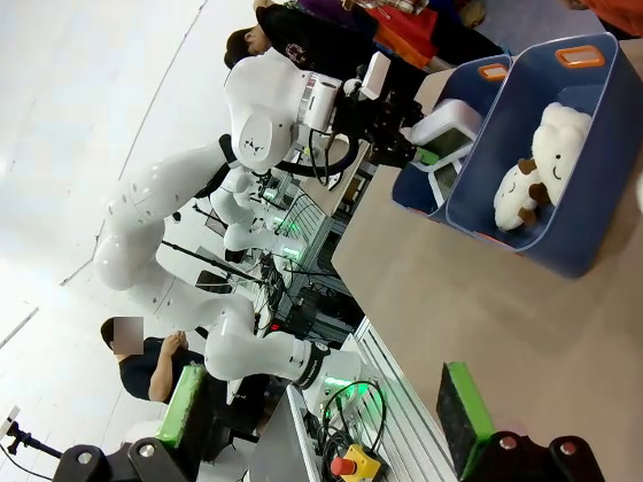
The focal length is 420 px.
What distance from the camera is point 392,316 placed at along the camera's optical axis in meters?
0.73

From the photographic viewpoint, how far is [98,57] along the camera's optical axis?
2923mm

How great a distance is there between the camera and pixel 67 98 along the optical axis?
2962 mm

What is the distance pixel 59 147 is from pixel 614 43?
3.84 metres

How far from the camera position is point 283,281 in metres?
2.12

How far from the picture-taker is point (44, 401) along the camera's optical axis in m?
2.25

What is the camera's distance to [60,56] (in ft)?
9.27

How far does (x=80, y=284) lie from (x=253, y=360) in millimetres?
3317

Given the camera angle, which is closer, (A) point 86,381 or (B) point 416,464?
(B) point 416,464

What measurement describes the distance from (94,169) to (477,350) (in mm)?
3573

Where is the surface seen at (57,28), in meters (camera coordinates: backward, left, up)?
(-2.727, 2.242, 1.867)

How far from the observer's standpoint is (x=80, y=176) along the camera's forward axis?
10.528 feet

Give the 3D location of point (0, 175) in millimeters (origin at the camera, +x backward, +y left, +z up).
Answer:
(-2994, 2956, 650)

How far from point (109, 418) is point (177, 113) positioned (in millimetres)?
2480

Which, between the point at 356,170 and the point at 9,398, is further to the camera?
the point at 9,398

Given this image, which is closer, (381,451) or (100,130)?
(381,451)

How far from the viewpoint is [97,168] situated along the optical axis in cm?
322.6
